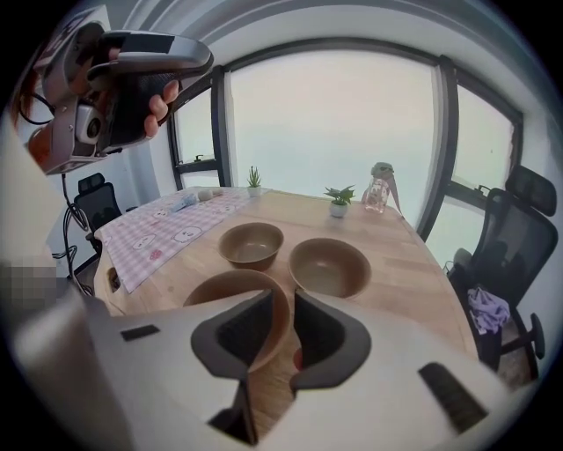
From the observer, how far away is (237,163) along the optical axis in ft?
3.648

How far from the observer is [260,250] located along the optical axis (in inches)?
10.26

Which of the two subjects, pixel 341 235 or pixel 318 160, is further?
pixel 318 160

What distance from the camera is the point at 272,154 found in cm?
95.2

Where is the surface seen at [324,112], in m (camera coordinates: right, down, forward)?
(0.253, -0.730, 0.688)

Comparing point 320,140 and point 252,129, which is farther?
point 252,129

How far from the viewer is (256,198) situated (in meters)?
0.589

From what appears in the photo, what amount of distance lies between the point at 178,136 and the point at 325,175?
1.787 meters

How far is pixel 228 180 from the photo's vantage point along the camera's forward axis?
1.157 m

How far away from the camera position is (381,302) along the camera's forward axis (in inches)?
6.19

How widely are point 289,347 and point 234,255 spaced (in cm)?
17.8

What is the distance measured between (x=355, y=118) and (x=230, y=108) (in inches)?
39.28

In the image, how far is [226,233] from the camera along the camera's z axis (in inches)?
9.65

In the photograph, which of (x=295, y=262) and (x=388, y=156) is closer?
(x=295, y=262)

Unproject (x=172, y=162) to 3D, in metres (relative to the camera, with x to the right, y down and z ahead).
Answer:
(-1.436, -0.797, 1.300)

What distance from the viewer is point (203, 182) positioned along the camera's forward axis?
4.283ft

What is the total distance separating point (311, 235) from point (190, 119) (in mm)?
1739
